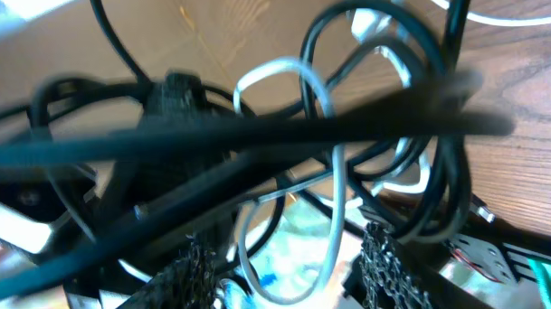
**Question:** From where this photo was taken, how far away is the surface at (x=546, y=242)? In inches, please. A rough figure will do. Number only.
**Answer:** 12

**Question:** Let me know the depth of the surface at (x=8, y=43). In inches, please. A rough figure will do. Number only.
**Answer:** 28

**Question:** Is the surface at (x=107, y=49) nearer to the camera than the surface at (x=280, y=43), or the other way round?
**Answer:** surface at (x=280, y=43)

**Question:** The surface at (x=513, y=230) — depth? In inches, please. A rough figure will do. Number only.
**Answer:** 13

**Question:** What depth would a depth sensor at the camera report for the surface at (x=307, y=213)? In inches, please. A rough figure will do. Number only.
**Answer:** 39

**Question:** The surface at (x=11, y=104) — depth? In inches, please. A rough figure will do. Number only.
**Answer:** 28

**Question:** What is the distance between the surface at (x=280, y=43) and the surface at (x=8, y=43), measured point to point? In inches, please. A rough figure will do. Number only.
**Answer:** 27

